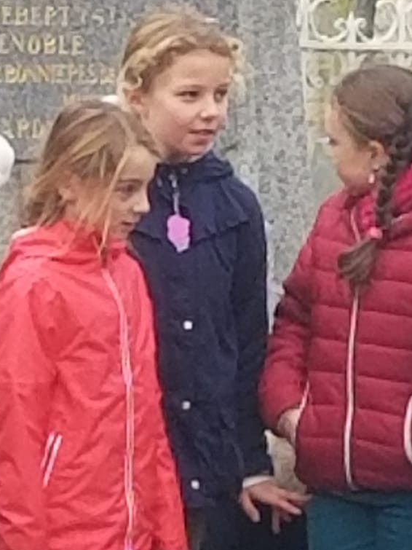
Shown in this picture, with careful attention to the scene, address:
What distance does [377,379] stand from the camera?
6291 millimetres

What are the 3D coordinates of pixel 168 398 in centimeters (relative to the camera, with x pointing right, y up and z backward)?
(-7, -25, -635)

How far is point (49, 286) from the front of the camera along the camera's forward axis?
6.06 metres

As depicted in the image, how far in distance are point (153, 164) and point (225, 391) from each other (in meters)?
0.52

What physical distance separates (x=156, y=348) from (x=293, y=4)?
206 cm

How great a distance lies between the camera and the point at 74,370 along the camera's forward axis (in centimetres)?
602

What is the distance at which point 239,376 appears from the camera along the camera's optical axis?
654 cm

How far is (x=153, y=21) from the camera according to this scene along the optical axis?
648 centimetres

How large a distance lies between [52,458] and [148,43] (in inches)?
37.3

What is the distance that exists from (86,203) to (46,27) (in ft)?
6.05

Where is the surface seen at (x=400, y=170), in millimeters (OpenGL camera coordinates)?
(388, 209, -6379)

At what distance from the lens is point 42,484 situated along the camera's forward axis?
599cm

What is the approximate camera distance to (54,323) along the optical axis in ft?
19.8

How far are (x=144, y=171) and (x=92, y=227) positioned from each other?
15 centimetres

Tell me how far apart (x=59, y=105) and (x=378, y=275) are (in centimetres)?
181

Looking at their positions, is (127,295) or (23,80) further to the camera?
(23,80)

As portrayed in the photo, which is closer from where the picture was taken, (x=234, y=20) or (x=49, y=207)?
(x=49, y=207)

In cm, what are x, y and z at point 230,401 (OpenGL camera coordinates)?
(5, -25, -644)

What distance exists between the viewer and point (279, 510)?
652cm

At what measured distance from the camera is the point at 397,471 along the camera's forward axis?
20.6ft
